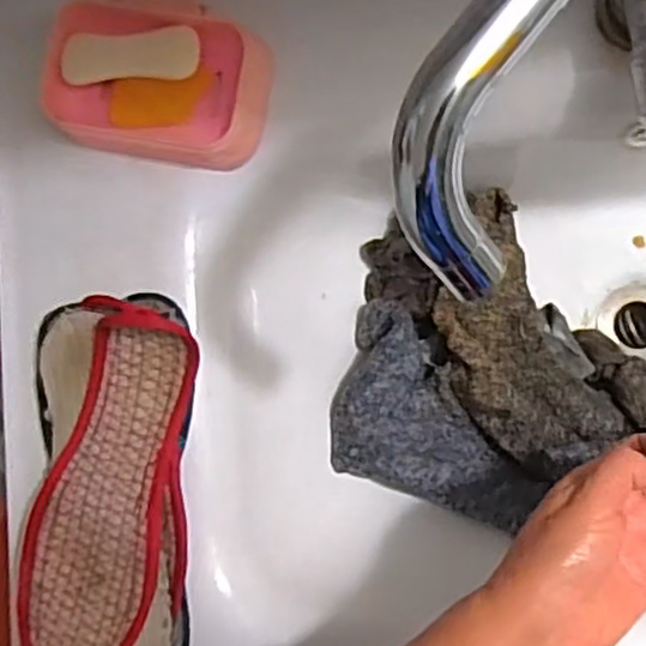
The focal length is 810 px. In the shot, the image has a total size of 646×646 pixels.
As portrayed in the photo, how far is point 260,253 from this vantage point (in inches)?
21.23

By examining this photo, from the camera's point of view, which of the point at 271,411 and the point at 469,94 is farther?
the point at 271,411

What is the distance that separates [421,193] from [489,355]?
11.54 inches

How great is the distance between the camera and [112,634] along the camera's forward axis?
1.574ft

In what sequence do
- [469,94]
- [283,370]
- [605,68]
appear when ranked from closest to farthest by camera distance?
[469,94] → [605,68] → [283,370]

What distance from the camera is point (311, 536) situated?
0.539m

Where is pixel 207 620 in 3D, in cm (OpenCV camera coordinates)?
(-6.5, 17.5, 49.2)

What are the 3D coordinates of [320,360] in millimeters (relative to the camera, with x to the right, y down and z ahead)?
(1, 26, 567)

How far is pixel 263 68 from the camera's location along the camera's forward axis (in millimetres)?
489

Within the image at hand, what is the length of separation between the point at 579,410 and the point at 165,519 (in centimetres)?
26.8

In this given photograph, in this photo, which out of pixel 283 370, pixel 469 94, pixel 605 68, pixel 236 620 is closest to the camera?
pixel 469 94

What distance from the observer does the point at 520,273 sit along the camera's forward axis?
0.567m

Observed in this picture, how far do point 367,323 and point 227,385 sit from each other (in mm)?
105

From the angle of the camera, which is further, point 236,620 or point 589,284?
point 589,284

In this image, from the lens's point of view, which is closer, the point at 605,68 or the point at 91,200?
the point at 605,68

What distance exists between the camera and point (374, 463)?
0.545 m

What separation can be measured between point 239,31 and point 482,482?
12.49 inches

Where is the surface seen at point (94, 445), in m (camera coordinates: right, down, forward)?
(-0.129, 0.070, 0.493)

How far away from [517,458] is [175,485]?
22.3cm

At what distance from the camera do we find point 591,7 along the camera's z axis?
444mm

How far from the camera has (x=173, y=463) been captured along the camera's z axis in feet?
1.602

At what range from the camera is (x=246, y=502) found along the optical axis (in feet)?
1.705

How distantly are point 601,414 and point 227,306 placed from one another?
0.256 meters
